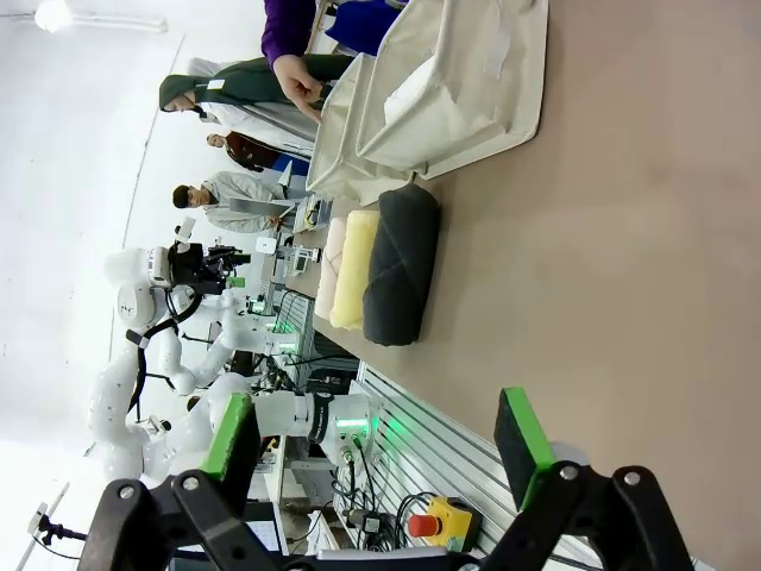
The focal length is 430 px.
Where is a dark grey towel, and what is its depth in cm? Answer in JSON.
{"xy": [402, 258], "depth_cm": 56.4}
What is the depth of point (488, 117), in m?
0.405
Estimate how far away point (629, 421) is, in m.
0.270
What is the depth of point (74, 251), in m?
4.208
